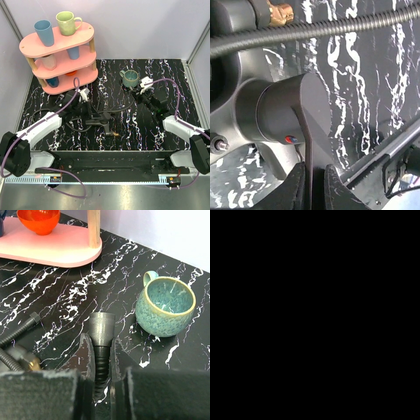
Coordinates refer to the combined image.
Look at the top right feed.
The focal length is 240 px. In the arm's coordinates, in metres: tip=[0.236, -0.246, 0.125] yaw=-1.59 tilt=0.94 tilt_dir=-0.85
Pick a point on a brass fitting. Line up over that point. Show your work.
Brass fitting: at (280, 11)
Spot straight below the gripper: (258, 144)
Offset right in the picture ≈ 0.048 m
Offset up in the picture ≈ 0.109 m
Picture right, in the arm's axes = (cos(yaw), sin(yaw)) = (cos(-1.59), sin(-1.59)) = (-0.019, -1.000)
Picture up, in the arm's axes = (-sin(yaw), cos(yaw)) = (1.000, -0.019)
Move = offset right * picture right + offset up * picture up = 0.048 * (-0.019, -1.000) + 0.109 * (1.000, -0.019) = (0.108, -0.050) m
Target = tip + move = (0.236, -0.246) + (0.108, -0.050) = (0.344, -0.296) m
Distance to move = sqrt(0.108^2 + (-0.050)^2) = 0.119 m
Already lined up (within 0.02 m)? 0.119 >= 0.02, so no
